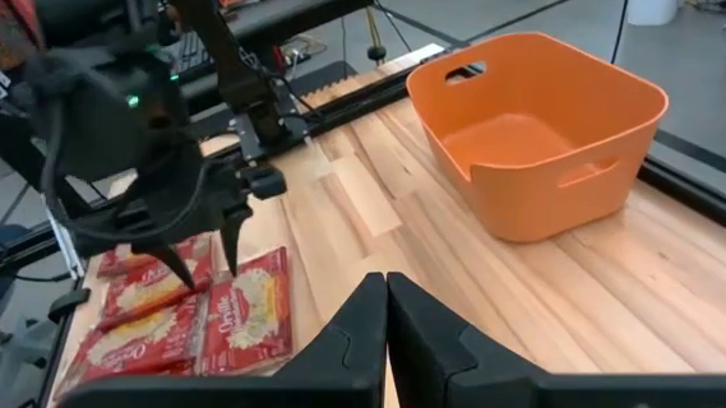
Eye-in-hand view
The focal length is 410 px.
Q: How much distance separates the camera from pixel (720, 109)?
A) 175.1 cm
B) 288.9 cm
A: A
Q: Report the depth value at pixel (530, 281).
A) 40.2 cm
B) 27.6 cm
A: A
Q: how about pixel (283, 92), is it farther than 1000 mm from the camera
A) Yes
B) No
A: B
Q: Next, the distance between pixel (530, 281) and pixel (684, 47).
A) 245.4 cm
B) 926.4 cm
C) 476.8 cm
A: A
